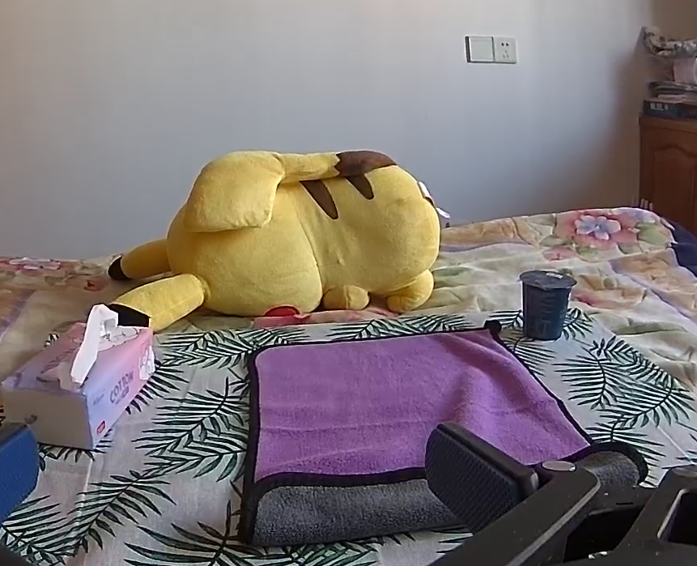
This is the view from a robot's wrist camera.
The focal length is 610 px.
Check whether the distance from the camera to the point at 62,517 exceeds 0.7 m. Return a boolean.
false
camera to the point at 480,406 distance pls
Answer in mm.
495 mm
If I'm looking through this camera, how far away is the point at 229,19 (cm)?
159.0 cm
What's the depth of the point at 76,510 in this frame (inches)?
14.3 in
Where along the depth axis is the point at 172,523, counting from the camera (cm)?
35.5 cm
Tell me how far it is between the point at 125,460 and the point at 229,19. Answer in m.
1.476 m
